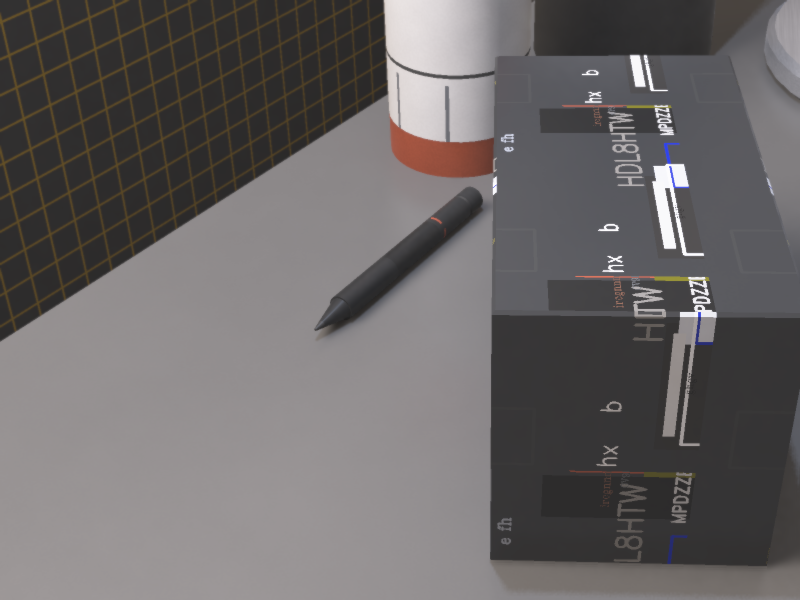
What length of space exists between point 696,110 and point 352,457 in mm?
134

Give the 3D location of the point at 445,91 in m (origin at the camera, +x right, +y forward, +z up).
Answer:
(0.016, 0.465, 0.074)

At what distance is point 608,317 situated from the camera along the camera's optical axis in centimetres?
28.4

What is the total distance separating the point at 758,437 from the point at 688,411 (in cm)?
1.8

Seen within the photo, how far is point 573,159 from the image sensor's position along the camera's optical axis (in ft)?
1.11

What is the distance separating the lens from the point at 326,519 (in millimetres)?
345

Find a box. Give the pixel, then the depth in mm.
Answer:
(636, 315), 283 mm

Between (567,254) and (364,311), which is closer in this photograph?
(567,254)

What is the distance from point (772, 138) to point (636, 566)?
0.23 m

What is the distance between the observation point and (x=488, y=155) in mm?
482

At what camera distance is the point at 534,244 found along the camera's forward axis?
12.04 inches

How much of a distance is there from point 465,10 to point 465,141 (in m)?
0.05

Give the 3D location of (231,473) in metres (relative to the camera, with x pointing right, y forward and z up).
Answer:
(-0.046, 0.361, -0.048)

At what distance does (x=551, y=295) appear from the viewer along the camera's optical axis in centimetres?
28.9

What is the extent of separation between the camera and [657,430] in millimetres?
302

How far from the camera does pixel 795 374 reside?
0.29 metres

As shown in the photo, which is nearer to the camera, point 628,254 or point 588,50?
point 628,254

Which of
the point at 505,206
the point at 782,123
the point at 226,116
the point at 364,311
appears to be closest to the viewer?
the point at 505,206
